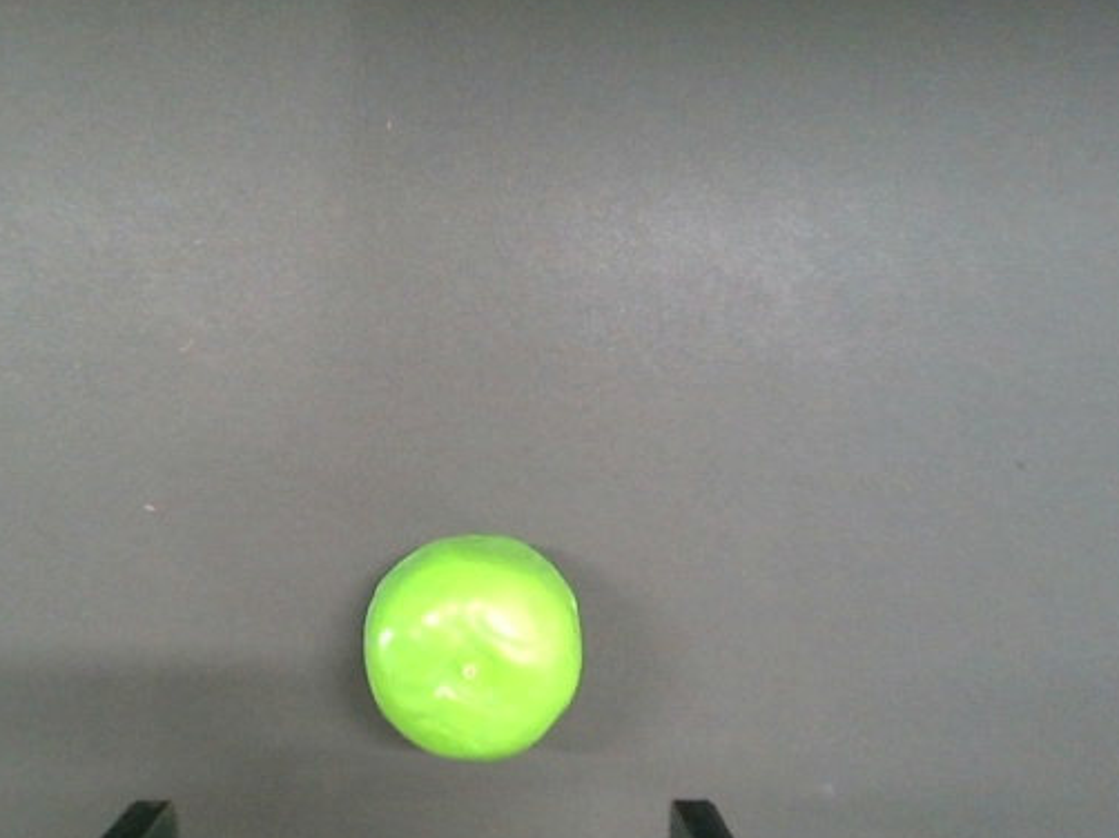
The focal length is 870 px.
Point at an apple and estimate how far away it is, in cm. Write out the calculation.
Position in the image: (475, 649)
Endpoints: (362, 648), (582, 648)
Span in the image = 582 - 362 = 220 px
Actual span: about 7.4 cm
Depth = focal length * actual span / span in the image = 870 * 7.4 / 220 = 29.3 cm
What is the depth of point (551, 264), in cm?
32.9
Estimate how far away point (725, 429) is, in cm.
33.2
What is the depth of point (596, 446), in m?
0.334
